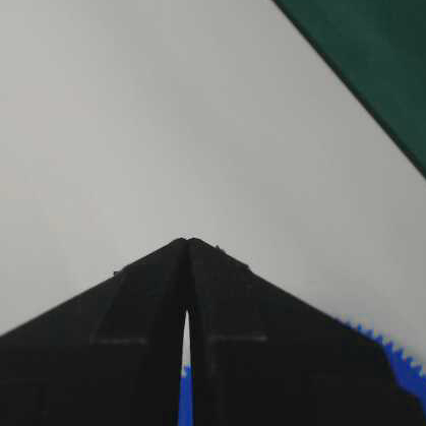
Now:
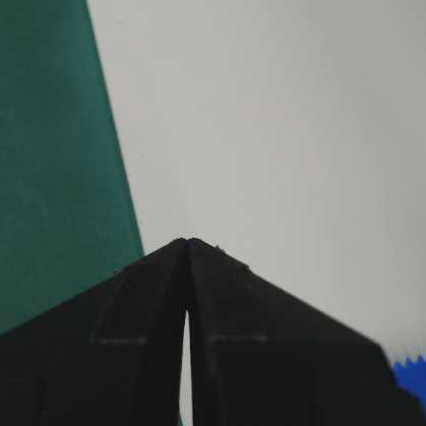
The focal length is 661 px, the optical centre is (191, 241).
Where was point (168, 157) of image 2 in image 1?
[9, 218]
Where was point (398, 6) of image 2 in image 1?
[212, 24]
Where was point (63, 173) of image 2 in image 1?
out of view
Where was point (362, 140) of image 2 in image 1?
[196, 169]
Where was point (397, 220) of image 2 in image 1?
[239, 245]
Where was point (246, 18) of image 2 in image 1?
[67, 57]
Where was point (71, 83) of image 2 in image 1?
out of view
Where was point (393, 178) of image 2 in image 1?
[231, 203]
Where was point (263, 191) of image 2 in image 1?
[109, 238]
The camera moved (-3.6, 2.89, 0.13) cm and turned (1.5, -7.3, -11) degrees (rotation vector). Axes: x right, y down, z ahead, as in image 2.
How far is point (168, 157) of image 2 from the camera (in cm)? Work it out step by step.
In image 1: (9, 218)
Lens distortion: small
Corrected for the turn = (9, 218) rotated by (-1.5, 7.3, 11) degrees = (102, 210)
Disparity in x = 102 - 168 = -66 px
Pixels from centre = 102 - 191 = -89 px
Depth = (focal length * move right - pixels from centre * move ahead) / disparity = (661 * (-3.6) - (-89) * 0.13) / (-66) = (-2379.6 - (-11.57)) / (-66) = -2368.03 / (-66) = 35.9 cm
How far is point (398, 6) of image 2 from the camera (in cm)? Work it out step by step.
In image 1: (212, 24)
Lens distortion: small
Corrected for the turn = (212, 24) rotated by (-1.5, 7.3, 11) degrees = (336, 56)
Disparity in x = 336 - 398 = -62 px
Pixels from centre = 336 - 191 = 145 px
Depth = (focal length * move right - pixels from centre * move ahead) / disparity = (661 * (-3.6) - 145 * 0.13) / (-62) = (-2379.6 - 18.85) / (-62) = -2398.45 / (-62) = 38.7 cm
